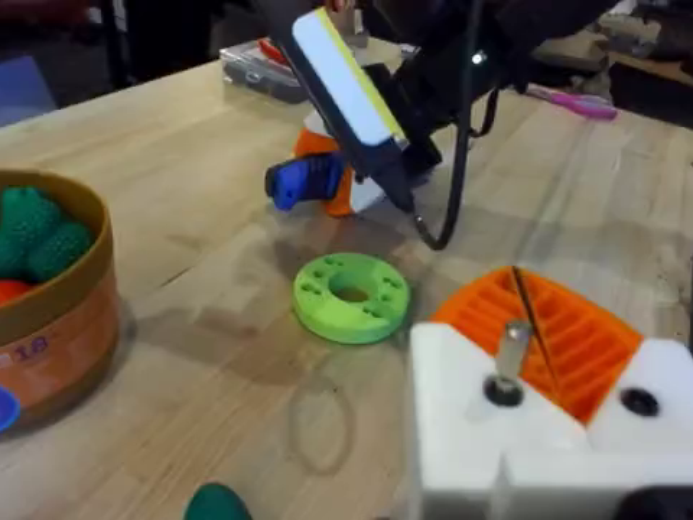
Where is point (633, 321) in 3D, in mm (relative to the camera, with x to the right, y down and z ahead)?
(243, 52, 428)

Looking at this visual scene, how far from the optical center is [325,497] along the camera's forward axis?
11.38 inches

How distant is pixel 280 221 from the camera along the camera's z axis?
49.7 centimetres

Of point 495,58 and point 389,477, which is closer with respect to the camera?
point 389,477

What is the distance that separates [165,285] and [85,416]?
0.120m

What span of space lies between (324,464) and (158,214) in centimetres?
28.8

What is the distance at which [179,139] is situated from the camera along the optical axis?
0.605m

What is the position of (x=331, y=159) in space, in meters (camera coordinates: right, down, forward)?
(-0.013, -0.093, 0.489)

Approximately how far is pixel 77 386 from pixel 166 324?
79 millimetres

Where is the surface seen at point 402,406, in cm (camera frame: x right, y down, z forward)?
(3.7, 9.6, 34.1)

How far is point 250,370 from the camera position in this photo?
35.4 centimetres

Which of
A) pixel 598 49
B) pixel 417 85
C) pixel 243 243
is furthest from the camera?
pixel 598 49

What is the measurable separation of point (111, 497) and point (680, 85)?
195.3cm

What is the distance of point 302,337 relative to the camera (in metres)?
0.382

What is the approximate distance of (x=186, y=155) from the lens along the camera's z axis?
580 mm

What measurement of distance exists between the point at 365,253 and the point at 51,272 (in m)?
0.243

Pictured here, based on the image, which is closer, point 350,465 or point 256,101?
point 350,465

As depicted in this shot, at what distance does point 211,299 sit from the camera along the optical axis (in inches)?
15.98

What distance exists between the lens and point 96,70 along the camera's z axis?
2.784 m

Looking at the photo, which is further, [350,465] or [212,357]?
[212,357]

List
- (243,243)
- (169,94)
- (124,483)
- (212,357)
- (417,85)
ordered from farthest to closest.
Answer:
(169,94)
(243,243)
(417,85)
(212,357)
(124,483)

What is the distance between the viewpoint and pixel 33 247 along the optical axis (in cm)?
30.9

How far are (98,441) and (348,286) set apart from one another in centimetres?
20.0
